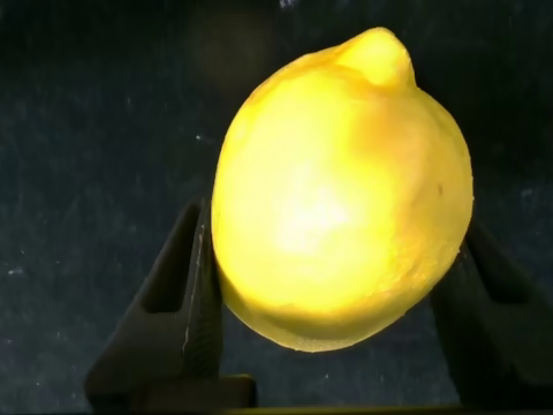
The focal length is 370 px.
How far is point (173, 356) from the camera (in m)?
0.071
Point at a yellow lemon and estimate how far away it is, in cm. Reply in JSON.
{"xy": [342, 206], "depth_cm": 7.0}
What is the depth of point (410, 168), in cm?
7.1
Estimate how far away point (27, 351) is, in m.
0.171
